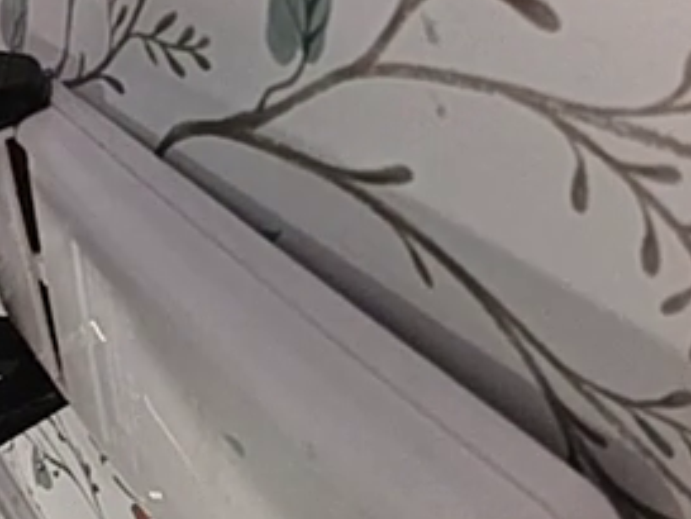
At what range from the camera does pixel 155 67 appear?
119mm

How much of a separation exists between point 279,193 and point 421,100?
0.095ft

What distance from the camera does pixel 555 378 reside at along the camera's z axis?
0.256 ft

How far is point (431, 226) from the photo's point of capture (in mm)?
85

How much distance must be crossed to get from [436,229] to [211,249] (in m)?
0.026

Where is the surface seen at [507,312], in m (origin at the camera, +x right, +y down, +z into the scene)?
(0.015, 0.005, 0.080)

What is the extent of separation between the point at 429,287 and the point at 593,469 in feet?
0.082

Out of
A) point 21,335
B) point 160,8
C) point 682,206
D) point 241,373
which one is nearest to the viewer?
point 682,206

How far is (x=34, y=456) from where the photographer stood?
0.917ft

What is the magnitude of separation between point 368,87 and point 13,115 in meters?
0.069

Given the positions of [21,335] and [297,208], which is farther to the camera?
[21,335]

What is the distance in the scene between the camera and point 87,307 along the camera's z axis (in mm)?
116

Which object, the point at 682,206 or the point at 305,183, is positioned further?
the point at 305,183

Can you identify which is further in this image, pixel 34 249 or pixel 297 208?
pixel 34 249

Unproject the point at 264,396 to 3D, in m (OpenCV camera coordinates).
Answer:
(-0.008, 0.013, 0.080)

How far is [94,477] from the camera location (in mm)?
221

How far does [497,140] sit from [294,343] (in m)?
0.027

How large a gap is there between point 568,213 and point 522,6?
0.70 inches

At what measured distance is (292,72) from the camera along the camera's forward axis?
9.4cm

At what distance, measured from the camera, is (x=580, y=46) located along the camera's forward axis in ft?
0.211

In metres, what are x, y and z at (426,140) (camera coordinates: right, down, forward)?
(0.008, -0.011, 0.081)

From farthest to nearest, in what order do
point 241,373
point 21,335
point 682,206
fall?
point 21,335 > point 241,373 > point 682,206

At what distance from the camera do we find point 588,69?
6.4 cm
